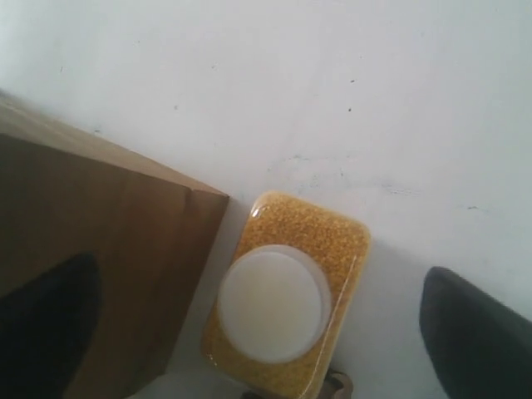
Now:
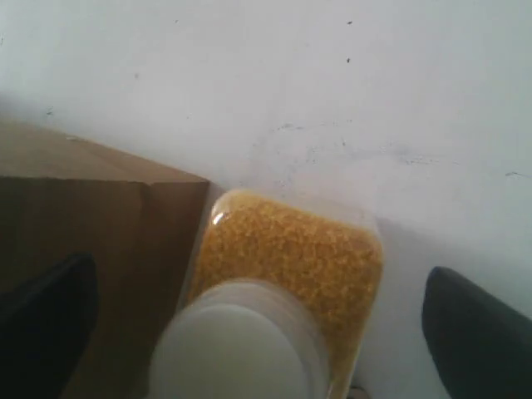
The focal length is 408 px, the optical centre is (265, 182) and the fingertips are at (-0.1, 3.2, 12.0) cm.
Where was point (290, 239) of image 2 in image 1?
[309, 224]
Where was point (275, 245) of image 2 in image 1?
[298, 228]
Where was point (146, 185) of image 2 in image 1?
[190, 190]
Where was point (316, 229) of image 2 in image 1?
[327, 218]
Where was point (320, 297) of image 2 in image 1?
[326, 263]
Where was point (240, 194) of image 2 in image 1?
[275, 193]
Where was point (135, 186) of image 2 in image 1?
[184, 190]
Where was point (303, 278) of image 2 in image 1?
[316, 250]
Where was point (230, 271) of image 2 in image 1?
[266, 243]
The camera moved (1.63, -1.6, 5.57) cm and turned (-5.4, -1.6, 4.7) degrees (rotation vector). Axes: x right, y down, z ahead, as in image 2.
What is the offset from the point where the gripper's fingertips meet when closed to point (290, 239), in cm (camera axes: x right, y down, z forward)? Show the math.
Same point in image 1: (309, 224)
Lens distortion: small
Without the rotation = (309, 224) rotated by (5.4, 1.6, -4.7) degrees = (322, 181)
Disparity in y = 181 − 239 = -58 px
Pixels from centre = 181 − 182 = -1 px
Depth = (focal length × move down − pixels from centre × move ahead) ÷ disparity = (408 × (-1.6) − (-1) × 5.57) ÷ (-58) = (-652.8 − (-5.57)) ÷ (-58) = -647.23 ÷ (-58) = 11.2 cm
Right of the camera = (x − centre x) × depth ÷ focal length = (290 − 265) × 11.2 ÷ 408 = 0.7 cm
Down from the camera = (y − centre y) × depth ÷ focal length = (239 − 182) × 11.2 ÷ 408 = 1.6 cm
Offset = (right, down, depth) − fingertips = (0.7, 1.6, 11.2) − (-0.1, 3.2, 12.0) = (0.8, -1.6, -0.8) cm
Between the fingers? no
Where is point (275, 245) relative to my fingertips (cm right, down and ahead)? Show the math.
Same point in image 1: (298, 228)
Lens distortion: small
Without the rotation = (298, 228) rotated by (5.4, 1.6, -4.7) degrees = (311, 186)
Disparity in y = 186 − 245 = -59 px
Pixels from centre = 186 − 182 = 4 px
Depth = (focal length × move down − pixels from centre × move ahead) ÷ disparity = (408 × (-1.6) − 4 × 5.57) ÷ (-59) = (-652.8 − 22.28) ÷ (-59) = -675.08 ÷ (-59) = 11.4 cm
Right of the camera = (x − centre x) × depth ÷ focal length = (275 − 265) × 11.4 ÷ 408 = 0.3 cm
Down from the camera = (y − centre y) × depth ÷ focal length = (245 − 182) × 11.4 ÷ 408 = 1.8 cm
Offset = (right, down, depth) − fingertips = (0.3, 1.8, 11.4) − (-0.1, 3.2, 12.0) = (0.4, -1.4, -0.6) cm
Between the fingers? maybe
